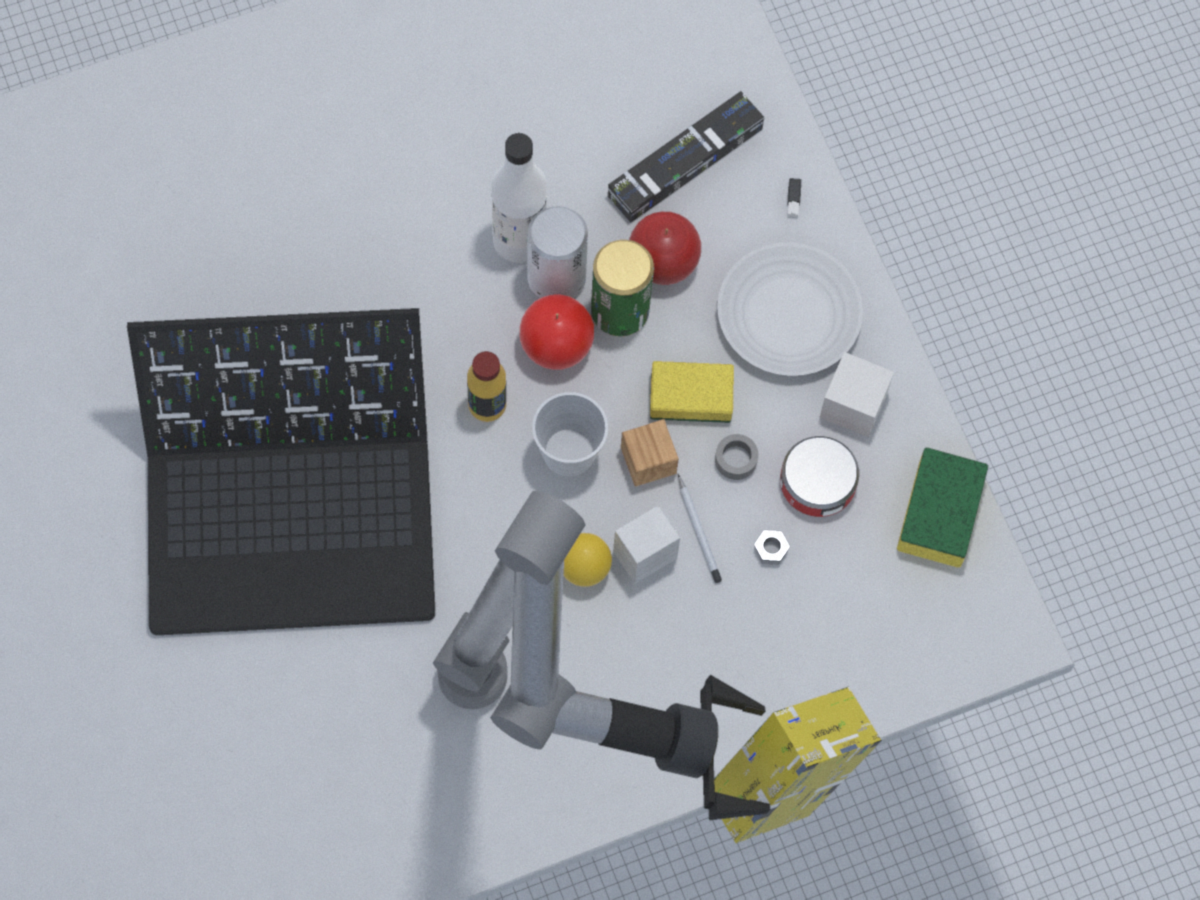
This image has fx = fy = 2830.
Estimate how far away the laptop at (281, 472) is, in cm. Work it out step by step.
Real size ≈ 33.7 cm
Opposite edges: (273, 315), (290, 627)
Size in the image = √((290 − 273)² + (627 − 315)²) = 312 px
Distance = focal length × real size ÷ size in the image = 2830 × 33.7 ÷ 312 = 305.7 cm
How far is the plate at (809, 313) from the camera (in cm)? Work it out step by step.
Real size ≈ 16.2 cm
Opposite edges: (720, 288), (859, 328)
Size in the image = √((859 − 720)² + (328 − 288)²) = 145 px
Distance = focal length × real size ÷ size in the image = 2830 × 16.2 ÷ 145 = 316.2 cm
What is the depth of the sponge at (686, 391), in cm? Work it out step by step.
Real size ≈ 9.0 cm
Opposite edges: (651, 390), (733, 393)
Size in the image = √((733 − 651)² + (393 − 390)²) = 82 px
Distance = focal length × real size ÷ size in the image = 2830 × 9.0 ÷ 82 = 310.6 cm
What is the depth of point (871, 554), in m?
3.090
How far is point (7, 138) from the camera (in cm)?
324.6
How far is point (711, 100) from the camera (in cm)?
328.7
